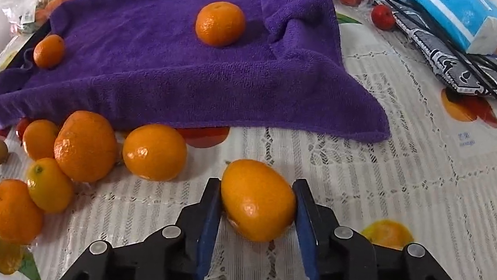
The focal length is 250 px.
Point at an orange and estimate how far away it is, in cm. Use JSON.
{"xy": [260, 205], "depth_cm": 9.7}
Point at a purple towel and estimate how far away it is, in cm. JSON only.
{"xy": [136, 64], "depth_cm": 19.2}
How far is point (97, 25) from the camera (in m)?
0.249
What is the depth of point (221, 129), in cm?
15.1
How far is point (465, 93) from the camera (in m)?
0.149
